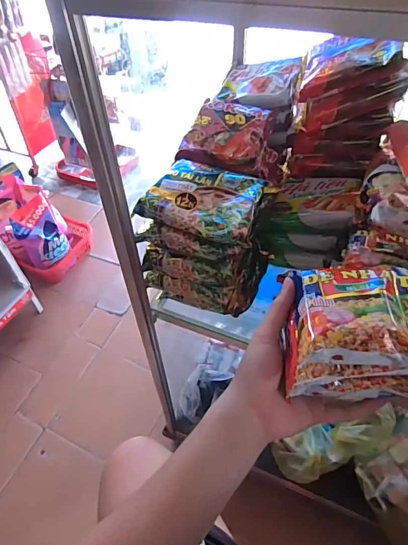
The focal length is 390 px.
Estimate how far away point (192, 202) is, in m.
0.506
